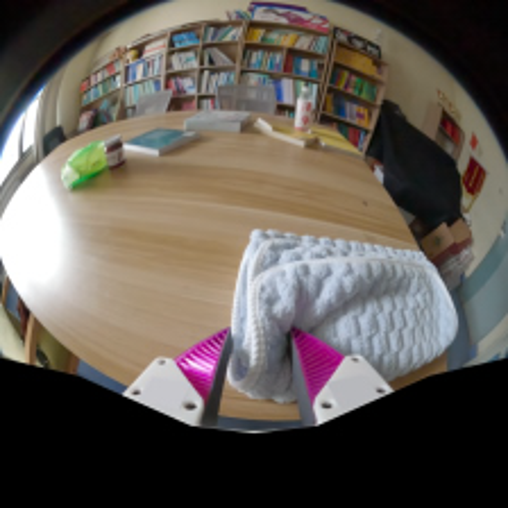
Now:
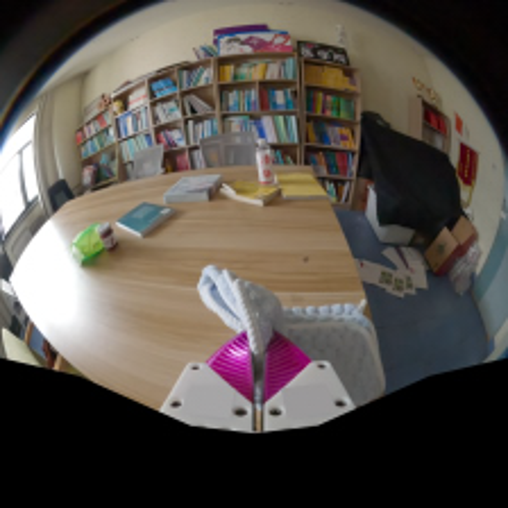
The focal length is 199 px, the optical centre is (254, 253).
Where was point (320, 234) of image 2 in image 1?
[368, 185]
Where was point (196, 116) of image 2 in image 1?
[213, 67]
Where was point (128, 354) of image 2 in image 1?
[141, 303]
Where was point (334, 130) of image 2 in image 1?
[352, 107]
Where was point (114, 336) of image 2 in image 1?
[115, 274]
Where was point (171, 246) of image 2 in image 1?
[202, 164]
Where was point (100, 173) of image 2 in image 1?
[98, 118]
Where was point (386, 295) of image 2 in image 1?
hidden
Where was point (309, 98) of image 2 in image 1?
[334, 73]
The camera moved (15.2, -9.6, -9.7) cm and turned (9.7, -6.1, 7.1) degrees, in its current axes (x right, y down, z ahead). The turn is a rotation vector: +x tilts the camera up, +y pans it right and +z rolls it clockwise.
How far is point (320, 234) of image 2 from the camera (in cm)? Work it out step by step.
Match in image 1: (368, 185)
Lens distortion: too large to triangulate
Depth ≈ 55.4 cm
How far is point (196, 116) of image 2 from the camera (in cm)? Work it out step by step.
Match in image 1: (213, 67)
Lens distortion: too large to triangulate
Depth ≈ 166.3 cm
